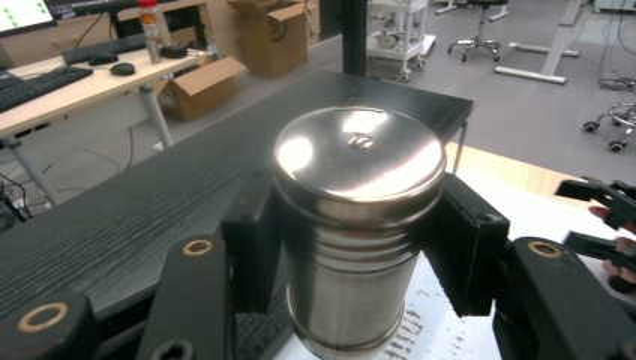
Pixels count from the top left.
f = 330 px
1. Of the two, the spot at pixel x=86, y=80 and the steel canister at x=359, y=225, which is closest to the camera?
the steel canister at x=359, y=225
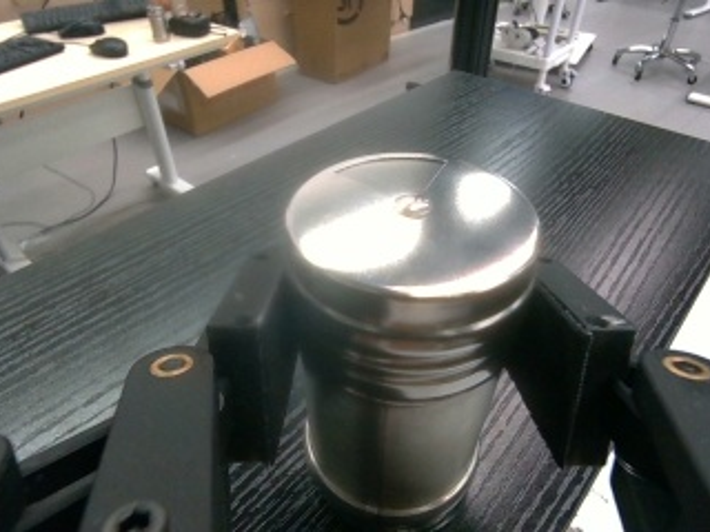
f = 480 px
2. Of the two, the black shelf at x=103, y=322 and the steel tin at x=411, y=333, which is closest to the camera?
the steel tin
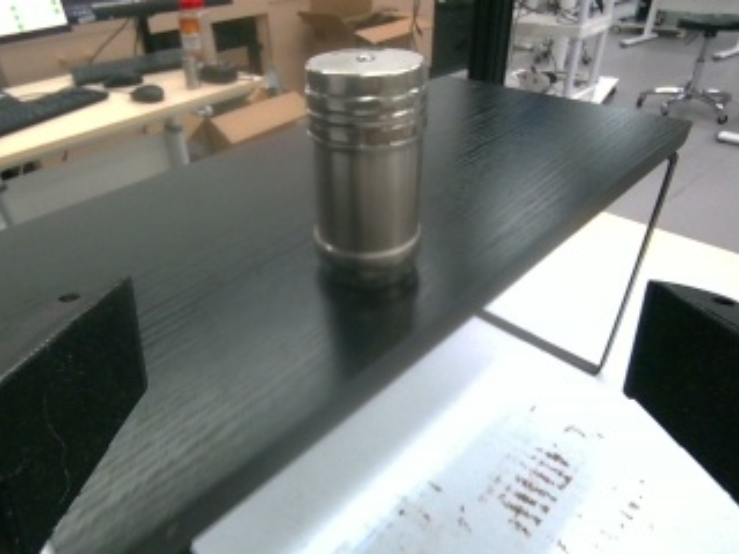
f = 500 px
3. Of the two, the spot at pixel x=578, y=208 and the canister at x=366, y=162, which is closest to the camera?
the canister at x=366, y=162
